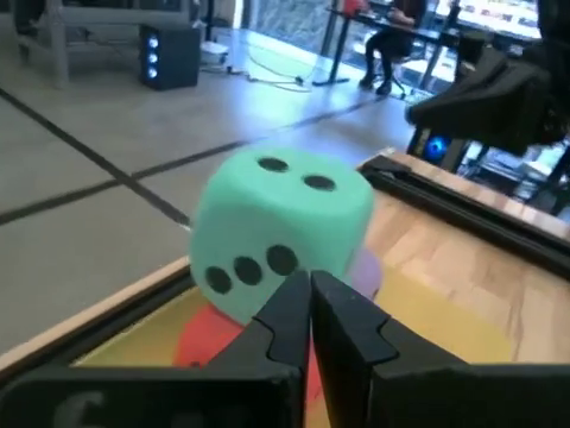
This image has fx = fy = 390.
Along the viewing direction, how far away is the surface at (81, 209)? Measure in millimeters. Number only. 1759
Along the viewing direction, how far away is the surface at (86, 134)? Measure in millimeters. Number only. 2395
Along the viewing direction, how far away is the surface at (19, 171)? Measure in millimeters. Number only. 1916
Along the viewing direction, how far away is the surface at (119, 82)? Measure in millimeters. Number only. 3301
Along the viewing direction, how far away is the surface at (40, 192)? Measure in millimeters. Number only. 1811
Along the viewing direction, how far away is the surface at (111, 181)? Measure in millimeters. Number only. 2007
